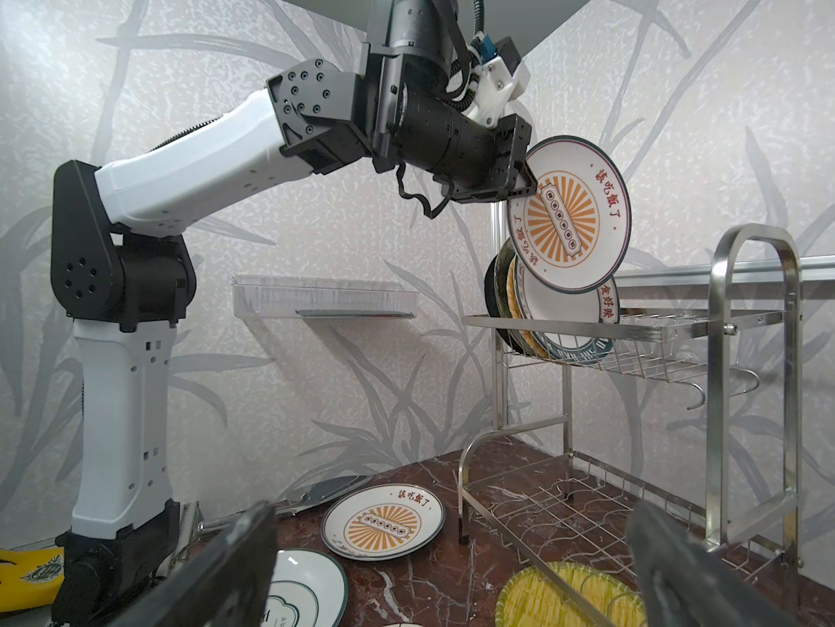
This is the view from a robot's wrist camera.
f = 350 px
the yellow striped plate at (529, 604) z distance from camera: 42cm.
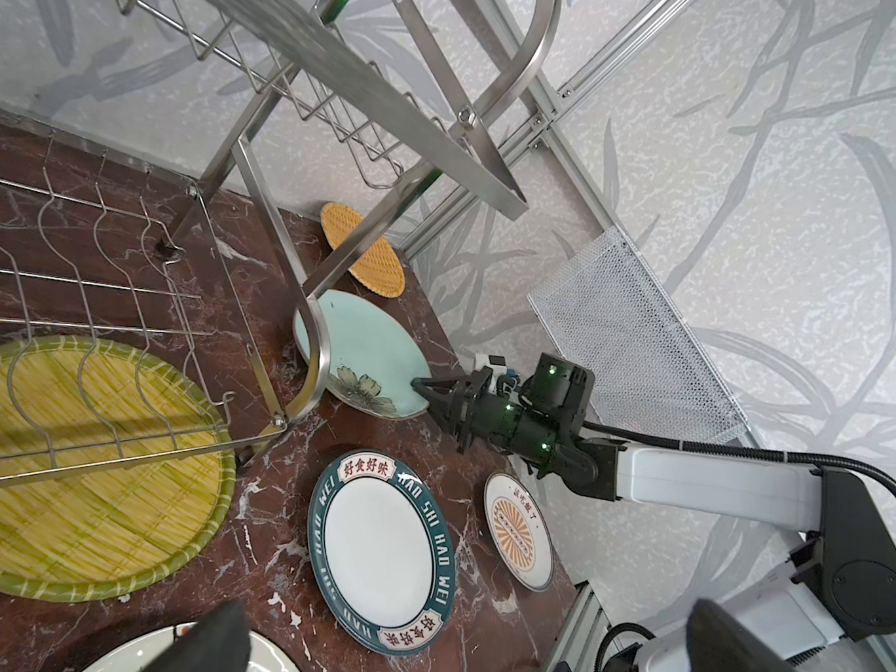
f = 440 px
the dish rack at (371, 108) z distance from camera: 14cm.
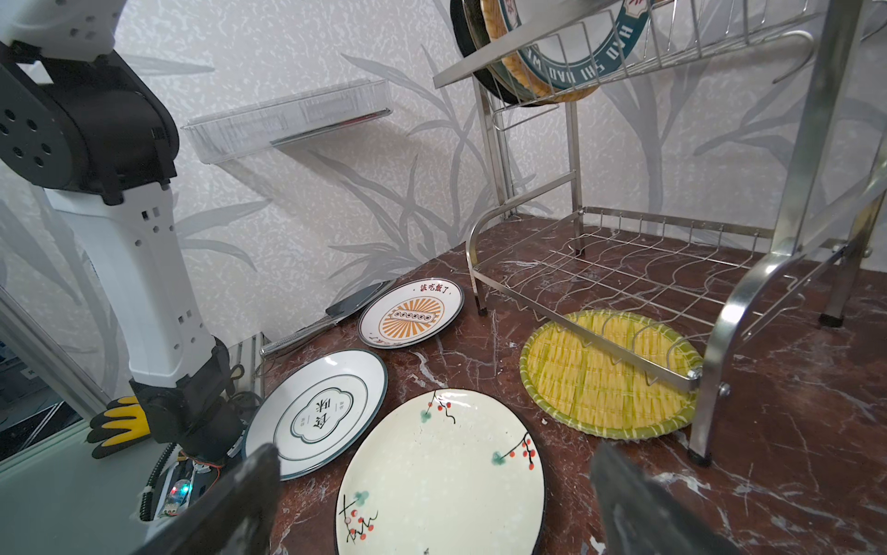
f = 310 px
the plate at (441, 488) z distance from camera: 30cm.
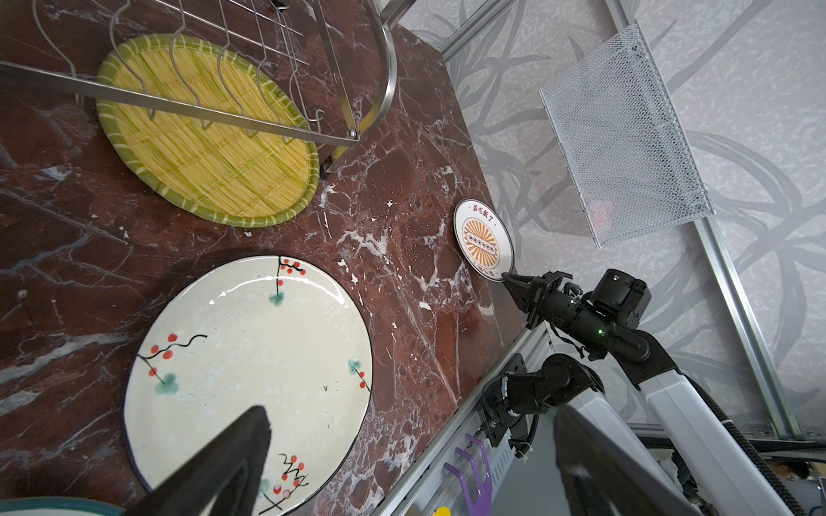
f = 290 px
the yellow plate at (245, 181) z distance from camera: 28cm.
